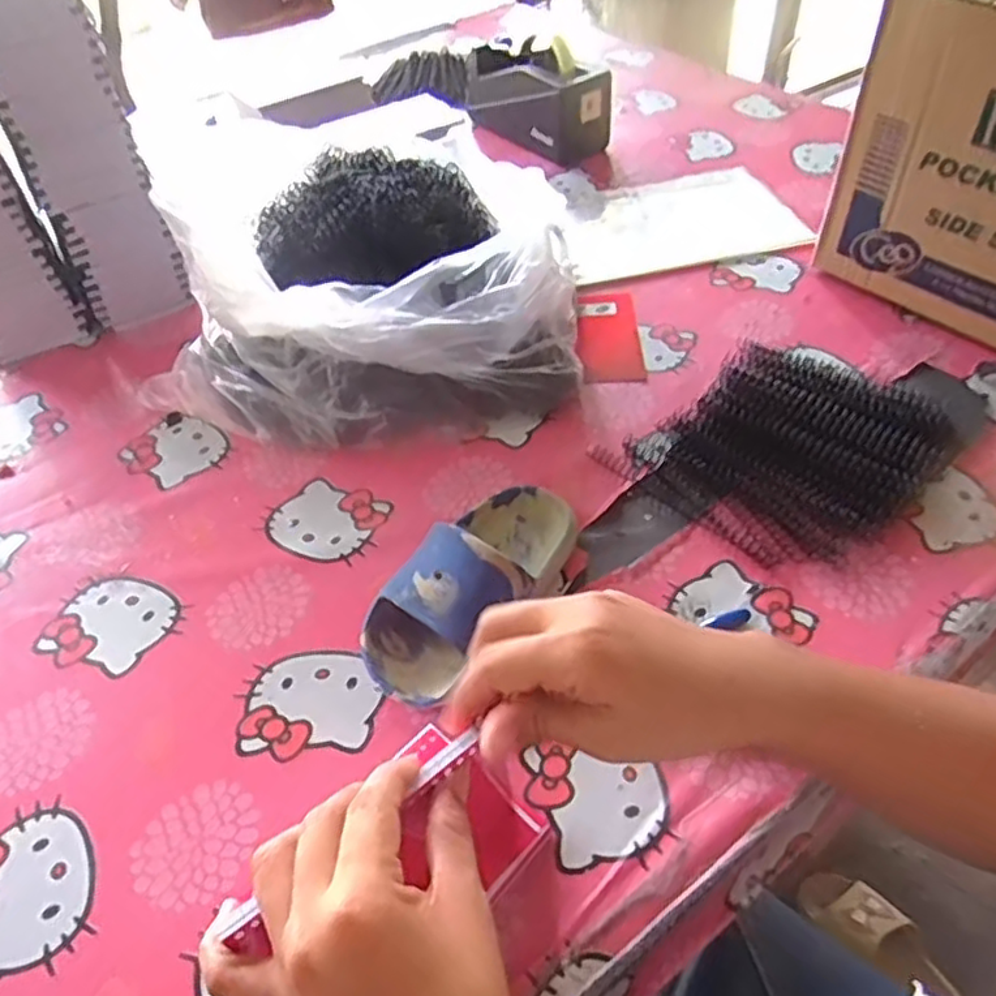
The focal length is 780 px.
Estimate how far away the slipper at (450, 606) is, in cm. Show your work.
Edge pixels: (372, 680), (557, 496)
Physical size across the view ~ 16.4 cm
Apparent size = sqrt((557 - 372)**2 + (680 - 496)**2) = 261 px
Depth = focal length * physical size / apparent size = 780 * 16.4 / 261 = 49.0 cm
